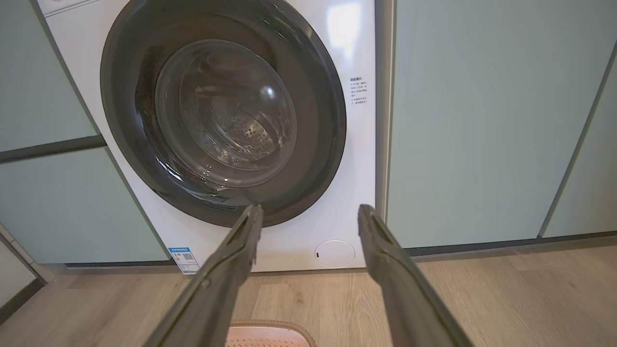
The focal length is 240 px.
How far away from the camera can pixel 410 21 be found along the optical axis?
1.356 ft

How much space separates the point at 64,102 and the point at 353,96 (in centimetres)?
62.6

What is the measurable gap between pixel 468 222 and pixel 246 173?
1.919 feet

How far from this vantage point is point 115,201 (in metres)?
0.633

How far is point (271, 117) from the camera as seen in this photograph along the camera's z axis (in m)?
0.500

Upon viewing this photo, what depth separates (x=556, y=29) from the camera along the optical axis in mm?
412

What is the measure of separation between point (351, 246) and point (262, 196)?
283 mm

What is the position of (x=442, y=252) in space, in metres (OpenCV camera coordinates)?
(0.393, 0.233, 0.676)

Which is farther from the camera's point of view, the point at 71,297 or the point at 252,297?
the point at 71,297

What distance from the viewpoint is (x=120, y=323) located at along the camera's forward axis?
66.2 cm

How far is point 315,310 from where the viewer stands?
0.617 metres

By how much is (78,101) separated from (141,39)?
0.235m

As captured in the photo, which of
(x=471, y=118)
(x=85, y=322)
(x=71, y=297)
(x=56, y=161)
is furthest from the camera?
(x=71, y=297)

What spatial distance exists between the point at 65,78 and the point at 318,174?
571 mm

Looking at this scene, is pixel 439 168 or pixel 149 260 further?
pixel 149 260

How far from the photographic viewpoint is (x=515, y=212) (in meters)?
0.594

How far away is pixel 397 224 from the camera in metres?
0.621

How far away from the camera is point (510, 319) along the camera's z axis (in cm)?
53.0

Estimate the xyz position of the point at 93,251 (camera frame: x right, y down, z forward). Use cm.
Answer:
(-69.7, 26.1, 74.8)

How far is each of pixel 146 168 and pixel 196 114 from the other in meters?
0.172

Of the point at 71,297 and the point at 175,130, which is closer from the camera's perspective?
the point at 175,130

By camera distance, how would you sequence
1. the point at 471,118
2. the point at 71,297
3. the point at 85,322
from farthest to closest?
1. the point at 71,297
2. the point at 85,322
3. the point at 471,118

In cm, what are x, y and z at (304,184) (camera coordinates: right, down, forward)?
(-0.4, 2.9, 52.0)
